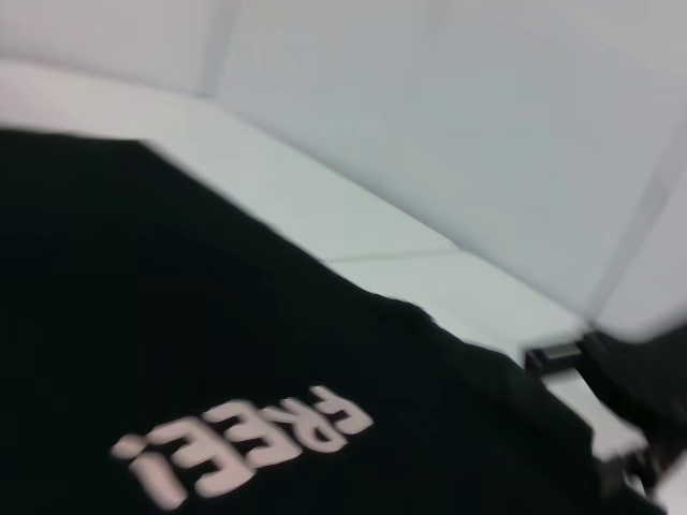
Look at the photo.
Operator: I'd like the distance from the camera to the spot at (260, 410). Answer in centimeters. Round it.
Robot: 39 cm
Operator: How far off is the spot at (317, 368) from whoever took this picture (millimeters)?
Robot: 462 mm
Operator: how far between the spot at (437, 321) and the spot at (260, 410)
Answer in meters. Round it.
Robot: 0.31 m
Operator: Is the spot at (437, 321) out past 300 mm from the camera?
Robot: yes
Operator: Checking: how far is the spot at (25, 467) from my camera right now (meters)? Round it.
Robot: 0.28 m
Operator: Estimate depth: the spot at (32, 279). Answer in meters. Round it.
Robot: 0.42 m
